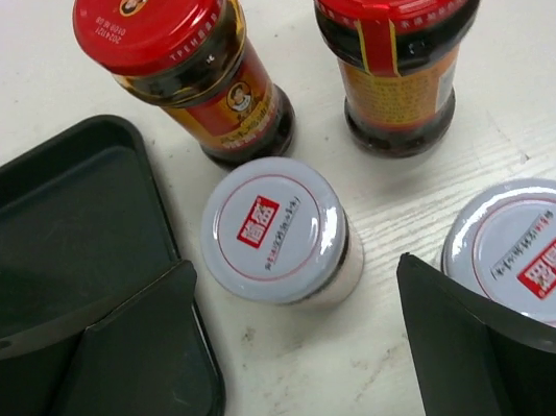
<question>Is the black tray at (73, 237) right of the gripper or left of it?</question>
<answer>left</answer>
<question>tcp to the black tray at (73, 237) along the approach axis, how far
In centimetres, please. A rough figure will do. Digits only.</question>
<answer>10</answer>
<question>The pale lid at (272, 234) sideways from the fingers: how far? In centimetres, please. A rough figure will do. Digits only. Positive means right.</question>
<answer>-1</answer>
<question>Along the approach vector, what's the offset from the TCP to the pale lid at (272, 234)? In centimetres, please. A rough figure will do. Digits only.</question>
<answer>2</answer>
